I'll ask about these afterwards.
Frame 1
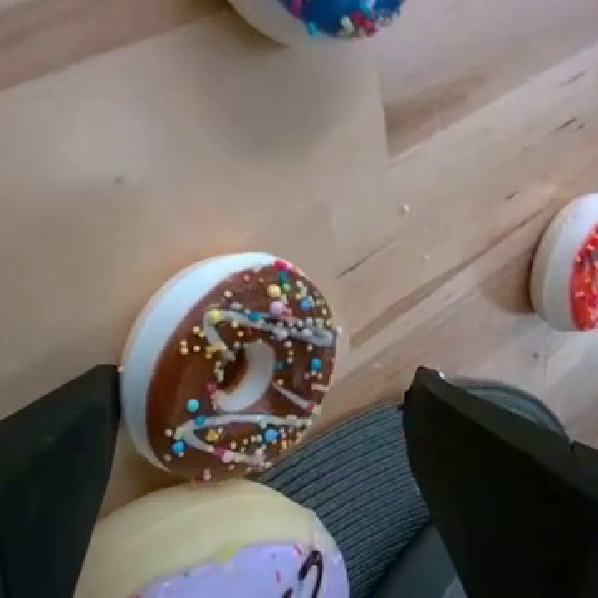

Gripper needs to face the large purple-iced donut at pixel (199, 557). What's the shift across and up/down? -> left by 1.4 centimeters and down by 2.2 centimeters
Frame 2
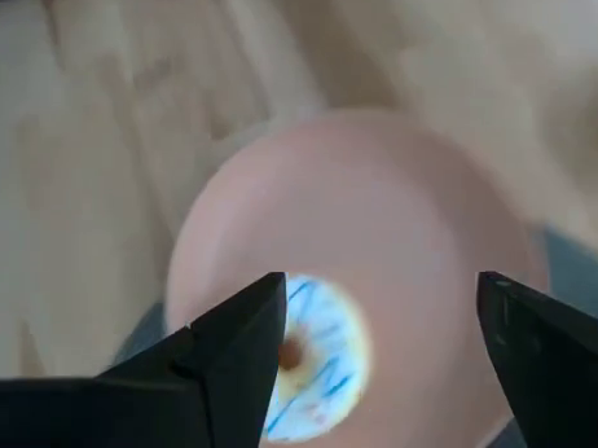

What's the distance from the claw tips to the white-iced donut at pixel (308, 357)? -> approx. 10.6 centimeters
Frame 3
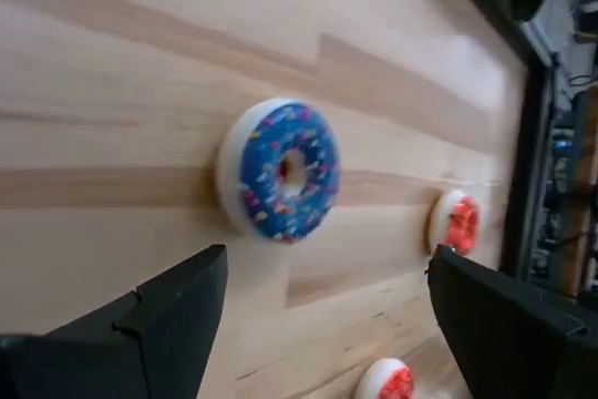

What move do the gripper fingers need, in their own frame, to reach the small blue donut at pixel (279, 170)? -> left by 1.7 centimeters, up by 2.6 centimeters and forward by 1.4 centimeters
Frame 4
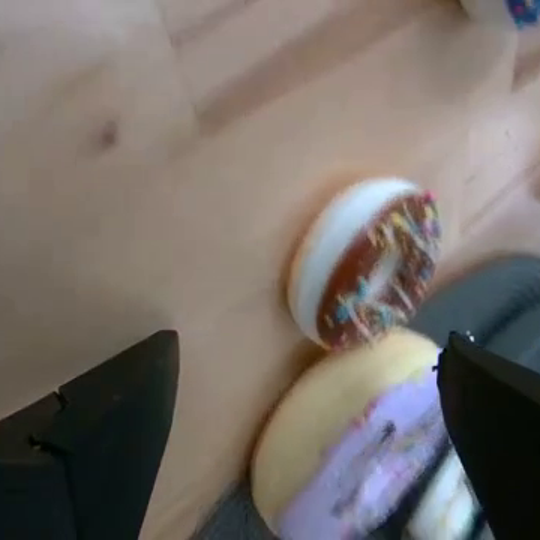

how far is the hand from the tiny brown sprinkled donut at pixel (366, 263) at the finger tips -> approx. 2.5 centimeters
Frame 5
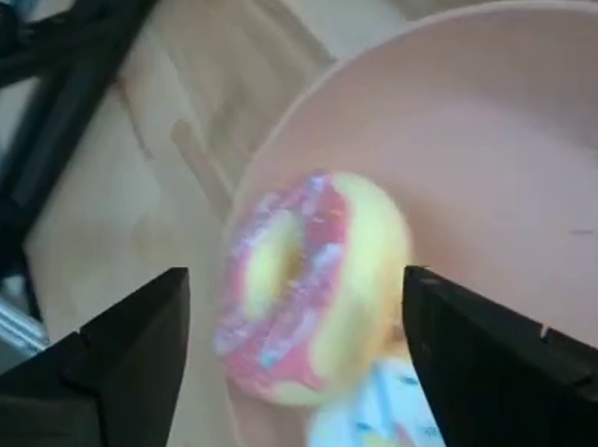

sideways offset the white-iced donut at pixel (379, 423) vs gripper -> right by 2.7 centimeters
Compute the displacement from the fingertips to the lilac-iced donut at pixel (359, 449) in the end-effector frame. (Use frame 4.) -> right by 1.3 centimeters, down by 3.4 centimeters and forward by 1.1 centimeters
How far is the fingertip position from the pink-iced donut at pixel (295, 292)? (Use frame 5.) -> approx. 4.2 centimeters
